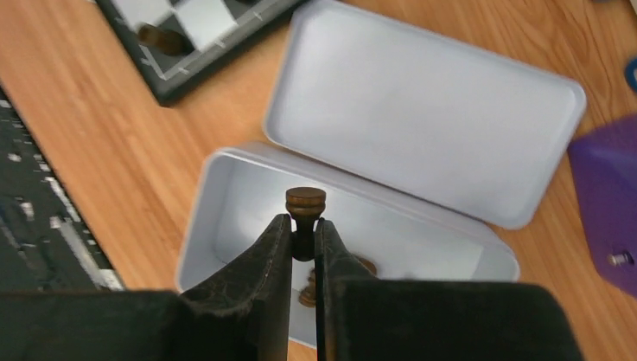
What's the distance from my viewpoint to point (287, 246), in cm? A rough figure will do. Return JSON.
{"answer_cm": 12}

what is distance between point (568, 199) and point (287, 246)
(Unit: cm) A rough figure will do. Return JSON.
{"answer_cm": 22}

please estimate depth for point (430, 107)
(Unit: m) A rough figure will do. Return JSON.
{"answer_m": 0.25}

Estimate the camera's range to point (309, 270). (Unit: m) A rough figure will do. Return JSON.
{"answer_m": 0.28}

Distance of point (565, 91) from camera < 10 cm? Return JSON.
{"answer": false}

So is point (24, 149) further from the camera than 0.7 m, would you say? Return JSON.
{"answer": false}

